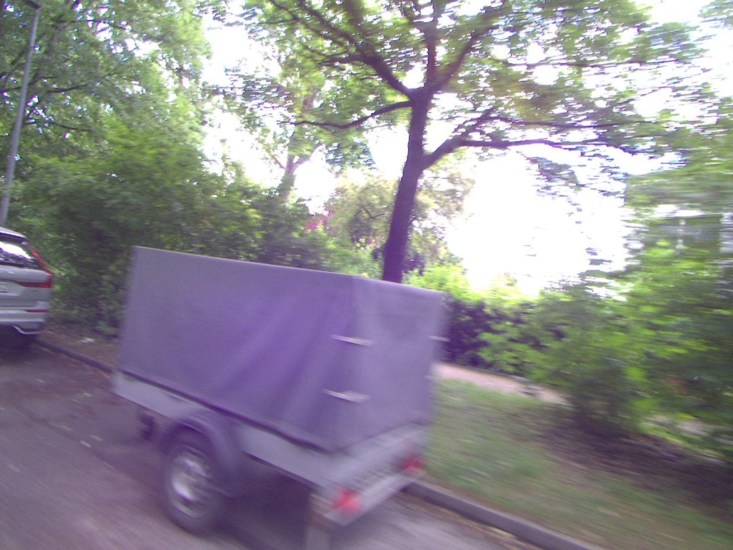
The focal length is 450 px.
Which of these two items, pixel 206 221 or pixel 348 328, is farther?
pixel 206 221

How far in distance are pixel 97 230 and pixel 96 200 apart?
1.61 ft

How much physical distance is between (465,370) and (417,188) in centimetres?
442

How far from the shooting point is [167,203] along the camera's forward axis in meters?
7.54

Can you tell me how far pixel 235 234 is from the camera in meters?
7.90

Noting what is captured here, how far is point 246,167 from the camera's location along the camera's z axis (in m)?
12.4

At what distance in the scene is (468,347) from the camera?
456 inches

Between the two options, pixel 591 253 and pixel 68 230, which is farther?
pixel 68 230

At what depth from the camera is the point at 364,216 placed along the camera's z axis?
17.2 metres

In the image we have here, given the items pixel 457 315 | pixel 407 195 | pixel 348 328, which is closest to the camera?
pixel 348 328

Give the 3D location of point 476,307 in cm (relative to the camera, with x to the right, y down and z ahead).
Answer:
(271, 76, 1098)

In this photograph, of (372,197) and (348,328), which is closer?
(348,328)

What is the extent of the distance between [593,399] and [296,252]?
4.82 metres

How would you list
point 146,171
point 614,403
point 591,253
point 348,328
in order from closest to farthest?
1. point 348,328
2. point 614,403
3. point 591,253
4. point 146,171

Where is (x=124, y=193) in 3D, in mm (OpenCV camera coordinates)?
(-3710, -1210, 7138)

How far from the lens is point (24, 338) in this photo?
6.35 meters

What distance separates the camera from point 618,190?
141 inches

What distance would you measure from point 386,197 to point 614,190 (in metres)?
12.4

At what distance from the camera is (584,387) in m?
5.59

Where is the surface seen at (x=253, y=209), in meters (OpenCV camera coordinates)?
(-1.69, -0.94, 6.88)

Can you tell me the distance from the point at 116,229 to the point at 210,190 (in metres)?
1.65

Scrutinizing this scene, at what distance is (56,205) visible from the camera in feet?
25.2

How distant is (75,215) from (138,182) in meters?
1.08
